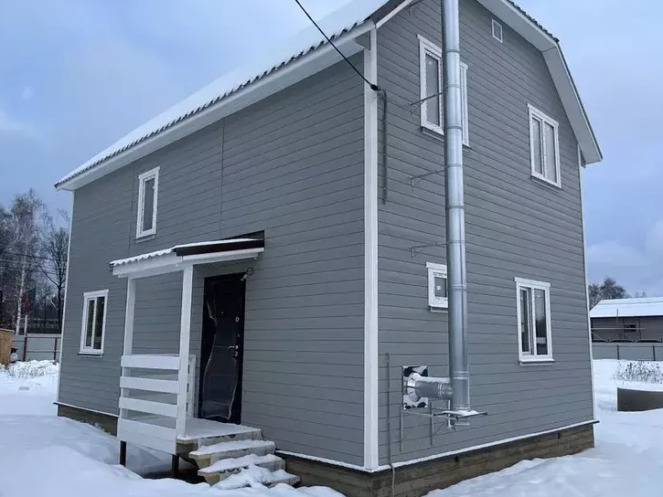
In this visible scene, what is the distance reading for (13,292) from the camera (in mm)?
37331

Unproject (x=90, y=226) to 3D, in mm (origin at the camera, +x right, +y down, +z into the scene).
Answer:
(-4949, -458, 11852)

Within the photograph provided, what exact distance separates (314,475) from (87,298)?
275 inches

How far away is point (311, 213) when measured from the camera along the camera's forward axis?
23.0ft

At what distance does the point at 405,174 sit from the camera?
6879 millimetres

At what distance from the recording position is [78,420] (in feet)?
35.6

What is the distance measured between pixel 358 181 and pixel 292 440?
3097 millimetres

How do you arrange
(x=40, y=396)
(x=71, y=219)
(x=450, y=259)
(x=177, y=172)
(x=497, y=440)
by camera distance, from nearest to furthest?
(x=450, y=259) < (x=497, y=440) < (x=177, y=172) < (x=71, y=219) < (x=40, y=396)

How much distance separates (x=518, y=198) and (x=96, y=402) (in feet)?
26.7

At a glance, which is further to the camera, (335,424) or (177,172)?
(177,172)

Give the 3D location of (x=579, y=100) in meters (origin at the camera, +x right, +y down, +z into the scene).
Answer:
(4.39, -2.62, 10.38)

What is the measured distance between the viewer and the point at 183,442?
6.37 metres

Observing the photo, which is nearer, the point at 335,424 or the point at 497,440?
the point at 335,424

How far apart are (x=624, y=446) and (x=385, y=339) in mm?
6230

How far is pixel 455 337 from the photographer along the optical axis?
5.85 m

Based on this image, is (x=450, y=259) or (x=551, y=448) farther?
(x=551, y=448)

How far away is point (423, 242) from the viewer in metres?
7.04

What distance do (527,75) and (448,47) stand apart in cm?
406

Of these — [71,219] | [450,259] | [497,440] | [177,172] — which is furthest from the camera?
[71,219]

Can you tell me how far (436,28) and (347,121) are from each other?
213 centimetres

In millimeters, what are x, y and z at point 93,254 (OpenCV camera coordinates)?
(-4743, 119, 11526)

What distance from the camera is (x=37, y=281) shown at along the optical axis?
128ft

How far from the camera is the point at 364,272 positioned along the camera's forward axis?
6.25 m
